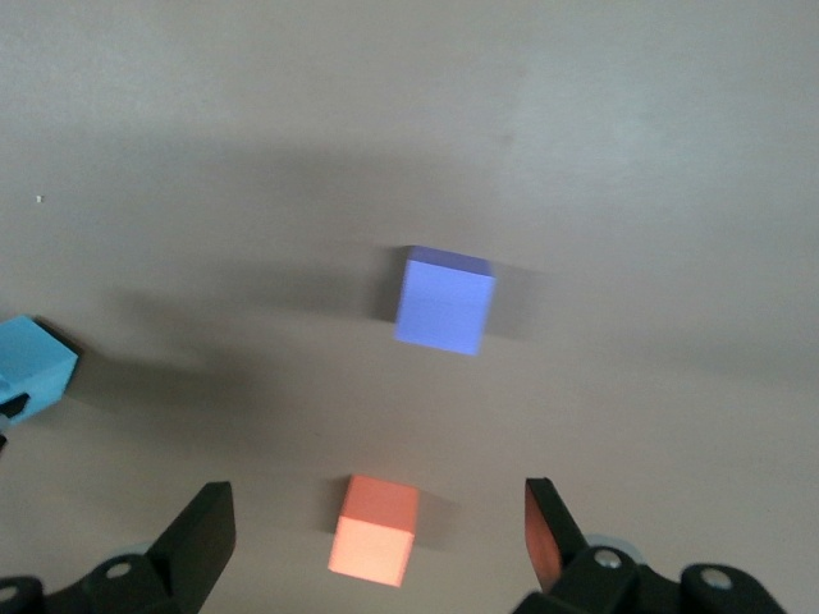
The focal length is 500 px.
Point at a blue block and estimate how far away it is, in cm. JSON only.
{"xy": [448, 288], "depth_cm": 33.7}
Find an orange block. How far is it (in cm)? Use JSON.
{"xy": [379, 512], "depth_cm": 43.5}
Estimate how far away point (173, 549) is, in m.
0.113
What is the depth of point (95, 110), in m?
0.377
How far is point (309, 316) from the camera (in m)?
0.419
